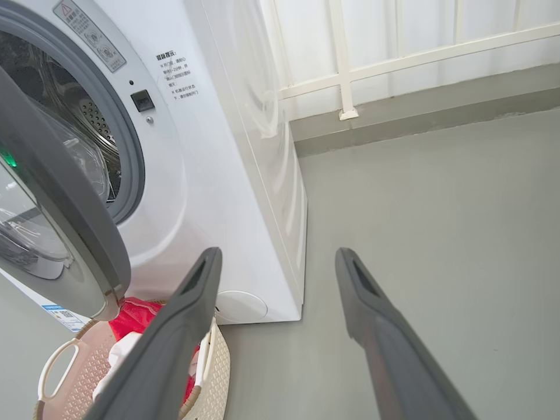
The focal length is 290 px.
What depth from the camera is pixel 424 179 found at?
80.8 centimetres

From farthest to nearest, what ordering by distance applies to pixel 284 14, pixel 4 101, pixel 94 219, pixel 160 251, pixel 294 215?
pixel 284 14 > pixel 294 215 > pixel 160 251 > pixel 94 219 > pixel 4 101

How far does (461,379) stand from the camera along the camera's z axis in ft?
1.357

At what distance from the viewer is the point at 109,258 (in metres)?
0.248

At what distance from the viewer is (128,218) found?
0.445 metres

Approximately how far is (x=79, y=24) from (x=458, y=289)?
67.1 centimetres

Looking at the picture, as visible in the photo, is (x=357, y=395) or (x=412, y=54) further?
(x=412, y=54)

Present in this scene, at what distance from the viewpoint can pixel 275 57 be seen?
1062mm

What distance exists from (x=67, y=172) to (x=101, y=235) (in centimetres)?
6.0

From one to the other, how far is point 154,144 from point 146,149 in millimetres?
16

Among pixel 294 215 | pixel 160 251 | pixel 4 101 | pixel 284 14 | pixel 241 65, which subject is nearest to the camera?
pixel 4 101

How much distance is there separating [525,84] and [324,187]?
766 mm

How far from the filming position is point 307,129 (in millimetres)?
1107

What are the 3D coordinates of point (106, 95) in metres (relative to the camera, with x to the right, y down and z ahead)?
(-0.203, -0.134, 0.323)

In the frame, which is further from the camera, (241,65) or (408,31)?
(408,31)

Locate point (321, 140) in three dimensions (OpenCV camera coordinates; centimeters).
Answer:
(15.0, -25.3, 105.9)

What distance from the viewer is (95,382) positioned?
0.491 metres

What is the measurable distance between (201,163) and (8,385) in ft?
2.481

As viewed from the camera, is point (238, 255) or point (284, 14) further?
point (284, 14)

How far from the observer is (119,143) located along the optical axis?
0.357 m

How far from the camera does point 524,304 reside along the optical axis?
0.470 meters

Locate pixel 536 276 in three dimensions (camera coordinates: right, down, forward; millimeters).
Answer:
(444, 116, 501)

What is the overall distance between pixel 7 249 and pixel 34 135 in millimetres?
381
